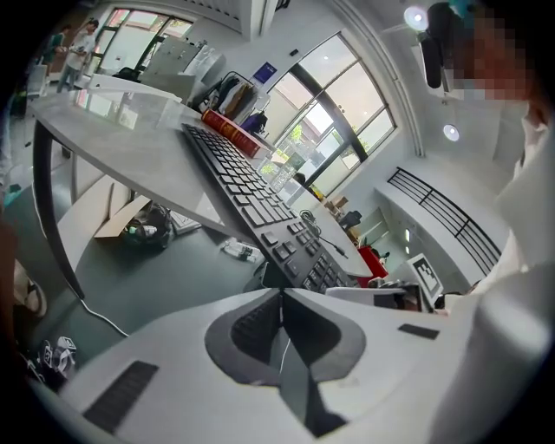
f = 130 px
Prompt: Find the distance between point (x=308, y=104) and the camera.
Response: 8.2ft.

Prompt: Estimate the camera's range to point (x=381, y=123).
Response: 9.0ft.

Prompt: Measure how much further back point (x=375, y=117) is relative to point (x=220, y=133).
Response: 7.4ft.

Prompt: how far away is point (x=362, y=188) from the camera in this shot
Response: 12.1ft.

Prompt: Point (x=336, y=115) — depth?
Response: 8.8ft.

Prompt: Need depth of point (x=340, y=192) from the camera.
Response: 12.2ft.

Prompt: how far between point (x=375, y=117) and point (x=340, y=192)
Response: 8.4ft.

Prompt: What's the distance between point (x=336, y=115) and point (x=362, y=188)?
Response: 7.6ft.

